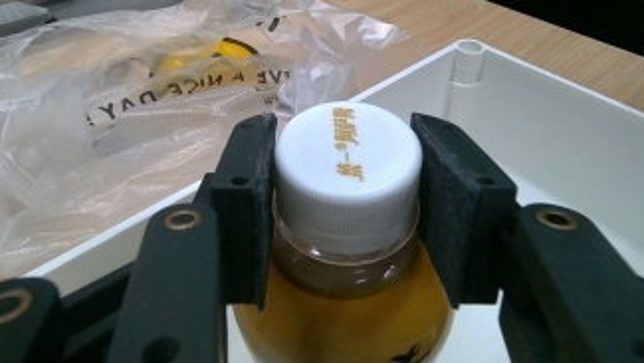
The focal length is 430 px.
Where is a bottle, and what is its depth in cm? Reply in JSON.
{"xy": [357, 302], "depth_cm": 8.5}
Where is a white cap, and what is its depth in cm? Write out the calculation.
Pixel: (347, 153)
Edges: (278, 178), (417, 178)
Size in pixels = 417 − 278 = 139 px
Real size ≈ 2.7 cm
Depth = focal length × real size / size in pixels = 430 × 2.7 / 139 = 8.4 cm
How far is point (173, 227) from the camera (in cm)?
6.7
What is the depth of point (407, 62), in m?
0.30
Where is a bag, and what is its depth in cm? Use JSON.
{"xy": [70, 118], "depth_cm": 28.2}
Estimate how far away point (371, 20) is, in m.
0.33
